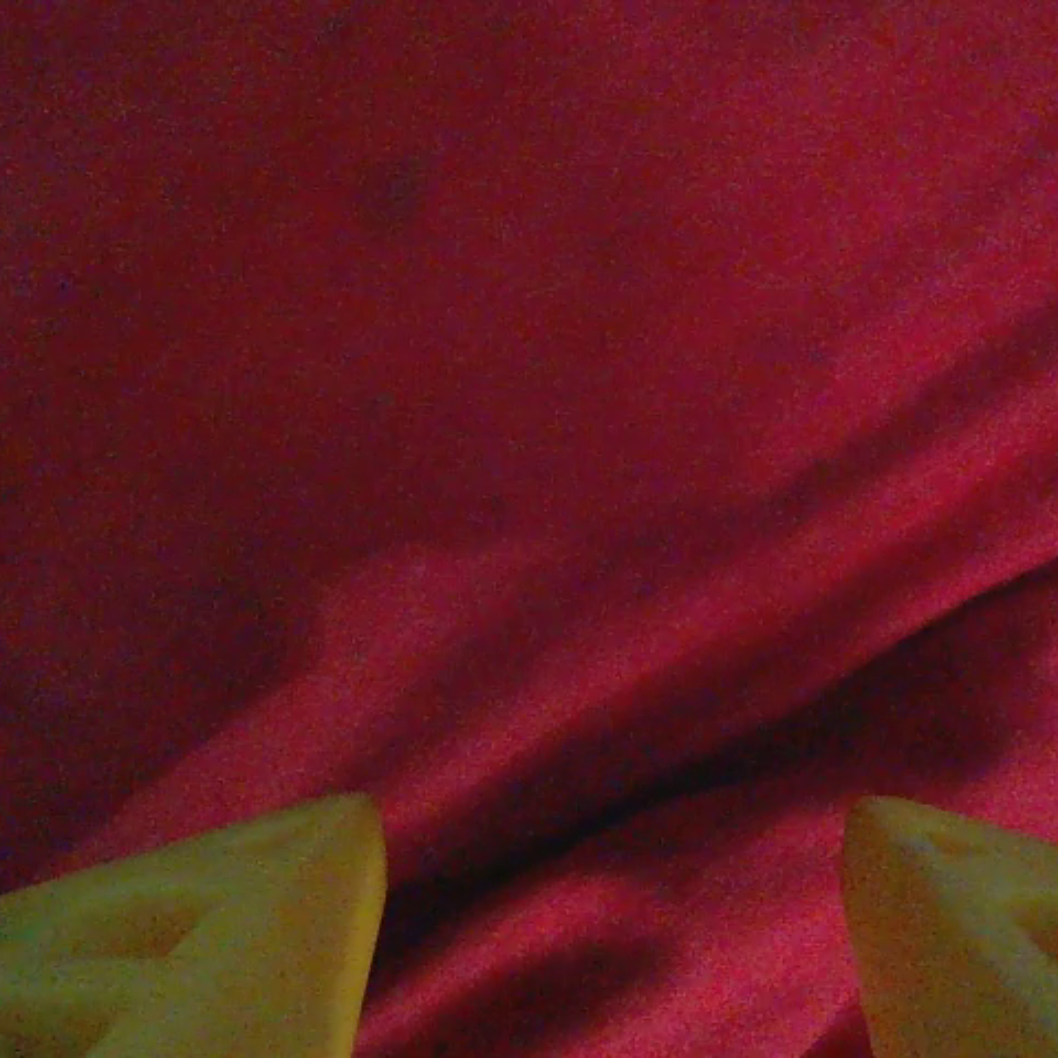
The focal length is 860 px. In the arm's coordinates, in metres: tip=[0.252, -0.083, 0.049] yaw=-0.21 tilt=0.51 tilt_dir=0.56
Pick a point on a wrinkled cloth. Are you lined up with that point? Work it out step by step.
Wrinkled cloth: at (624, 435)
Spot straight below the gripper: (531, 746)
Gap right in the picture: about 0.015 m
Gap up in the picture: about 0.043 m
Picture right, in the arm's axes = (cos(yaw), sin(yaw)) = (cos(-0.21), sin(-0.21)) = (0.978, -0.208)
Picture up, in the arm's axes = (-sin(yaw), cos(yaw)) = (0.208, 0.978)
Move = gap right * picture right + gap up * picture up = 0.015 * (0.978, -0.208) + 0.043 * (0.208, 0.978) = (0.024, 0.039) m
New position = tip + move = (0.252, -0.083) + (0.024, 0.039) = (0.276, -0.044) m
Distance to move = sqrt(0.024^2 + 0.039^2) = 0.046 m
Lined up (within 0.02 m)? 0.046 >= 0.02, so no
